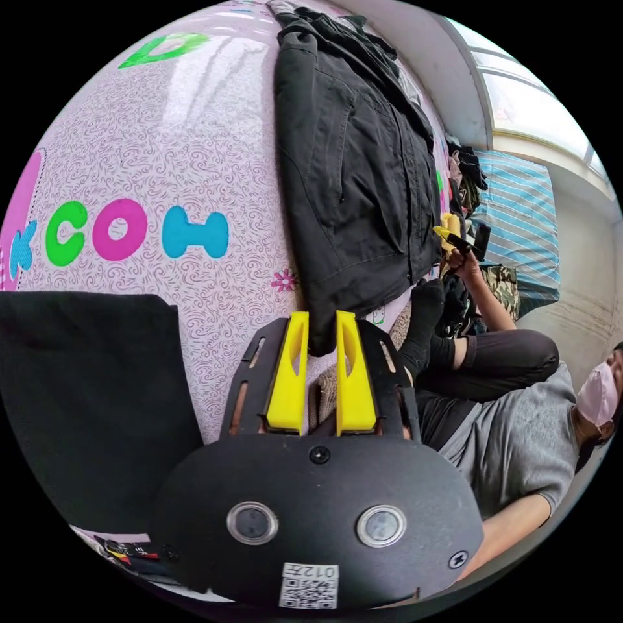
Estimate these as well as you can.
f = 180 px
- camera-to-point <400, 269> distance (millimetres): 308
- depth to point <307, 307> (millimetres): 173
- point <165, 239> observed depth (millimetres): 85
